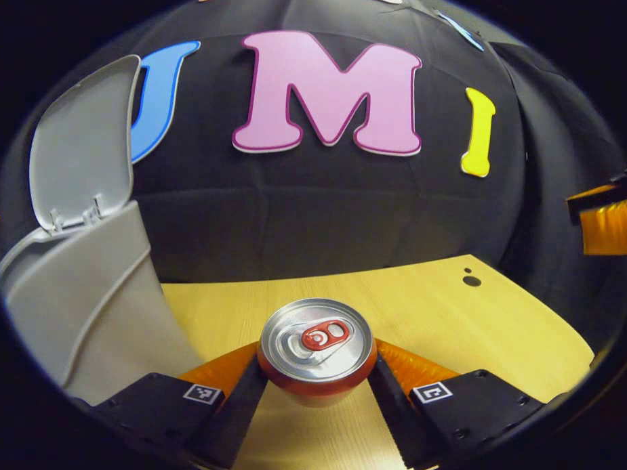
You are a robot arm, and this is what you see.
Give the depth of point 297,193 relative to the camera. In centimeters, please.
Point 297,193 sits about 40 cm away.
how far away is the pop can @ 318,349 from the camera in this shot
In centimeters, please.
Approximately 9 cm.
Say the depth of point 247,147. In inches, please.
Its depth is about 13 in.
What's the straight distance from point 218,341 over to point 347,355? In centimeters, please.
~32 cm
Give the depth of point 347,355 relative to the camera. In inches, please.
4 in from the camera.
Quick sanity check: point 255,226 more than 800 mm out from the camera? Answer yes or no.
no
